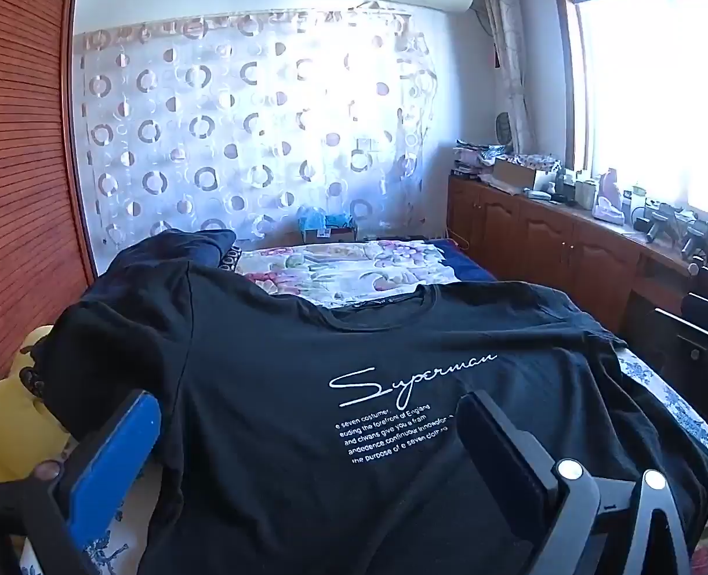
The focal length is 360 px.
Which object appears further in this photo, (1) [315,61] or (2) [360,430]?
(1) [315,61]

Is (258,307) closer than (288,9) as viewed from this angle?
Yes

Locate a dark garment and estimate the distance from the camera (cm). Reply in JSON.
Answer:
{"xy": [184, 248], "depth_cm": 39.2}

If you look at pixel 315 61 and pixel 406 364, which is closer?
pixel 406 364

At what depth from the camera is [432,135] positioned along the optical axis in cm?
219.1

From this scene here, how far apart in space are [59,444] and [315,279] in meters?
1.013

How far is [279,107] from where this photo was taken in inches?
73.56

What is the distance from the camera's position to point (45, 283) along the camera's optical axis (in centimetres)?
75.5

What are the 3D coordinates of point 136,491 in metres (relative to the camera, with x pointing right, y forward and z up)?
(-0.164, 0.205, -0.160)

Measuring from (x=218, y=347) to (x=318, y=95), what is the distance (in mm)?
2001

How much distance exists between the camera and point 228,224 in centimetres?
204.9

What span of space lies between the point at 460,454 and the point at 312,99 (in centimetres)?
209.1

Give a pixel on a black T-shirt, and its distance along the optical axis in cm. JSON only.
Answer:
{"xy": [311, 370], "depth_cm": 34.7}

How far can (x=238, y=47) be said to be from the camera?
164.8 cm

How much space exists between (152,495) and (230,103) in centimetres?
206.7

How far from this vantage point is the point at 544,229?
1.557 metres

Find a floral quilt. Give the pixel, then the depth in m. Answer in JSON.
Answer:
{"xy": [358, 266], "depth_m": 1.368}

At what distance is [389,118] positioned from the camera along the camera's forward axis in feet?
6.742

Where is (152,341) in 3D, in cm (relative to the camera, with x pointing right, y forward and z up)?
(-16.1, 25.1, -4.3)

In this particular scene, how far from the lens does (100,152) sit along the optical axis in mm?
1621
